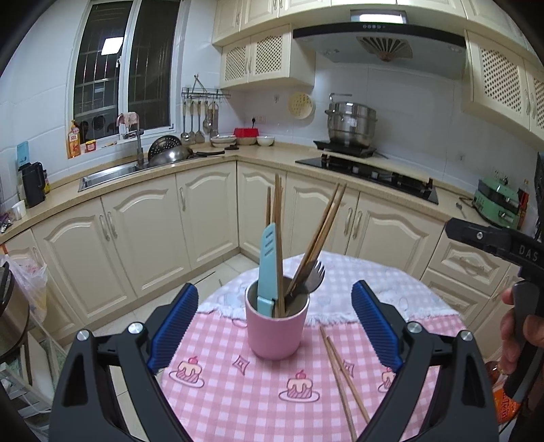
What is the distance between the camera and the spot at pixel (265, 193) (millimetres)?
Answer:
Approximately 1230 mm
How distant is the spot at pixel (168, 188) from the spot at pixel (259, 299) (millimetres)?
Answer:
Approximately 962 mm
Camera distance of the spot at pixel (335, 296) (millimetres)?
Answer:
Approximately 383 mm
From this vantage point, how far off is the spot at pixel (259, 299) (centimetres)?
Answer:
Approximately 26.8 cm
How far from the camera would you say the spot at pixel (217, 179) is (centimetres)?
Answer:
Approximately 123.6 cm
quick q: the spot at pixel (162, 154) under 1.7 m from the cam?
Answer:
Yes
